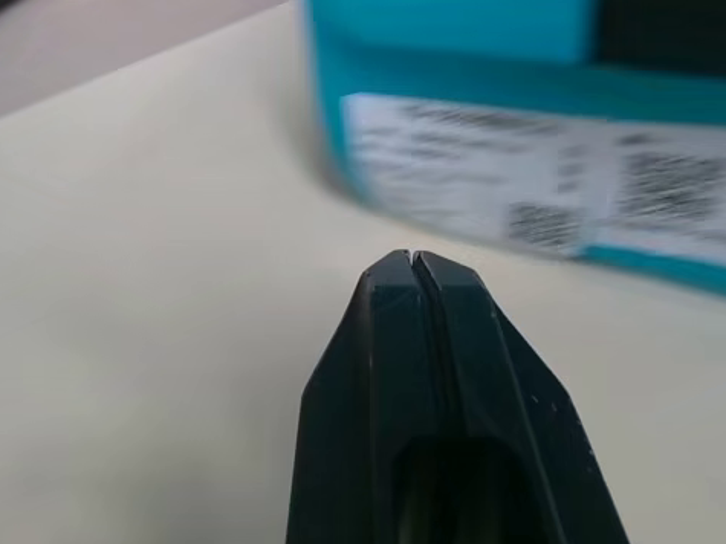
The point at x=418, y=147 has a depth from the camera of 13 cm.
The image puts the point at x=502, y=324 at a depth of 7 cm.
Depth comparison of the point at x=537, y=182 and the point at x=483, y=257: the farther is the point at x=483, y=257.
